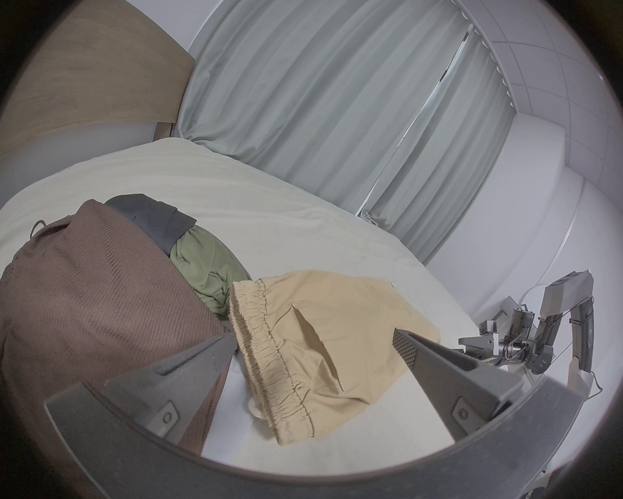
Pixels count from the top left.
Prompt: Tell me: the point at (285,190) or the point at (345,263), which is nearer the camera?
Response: The point at (345,263)

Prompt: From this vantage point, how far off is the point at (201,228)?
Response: 9.4 inches

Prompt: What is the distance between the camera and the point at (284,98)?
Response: 29.3 inches

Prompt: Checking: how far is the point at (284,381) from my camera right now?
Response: 4.8 inches

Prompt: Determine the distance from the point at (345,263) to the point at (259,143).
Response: 34.8 inches

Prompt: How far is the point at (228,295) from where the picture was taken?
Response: 7.2 inches

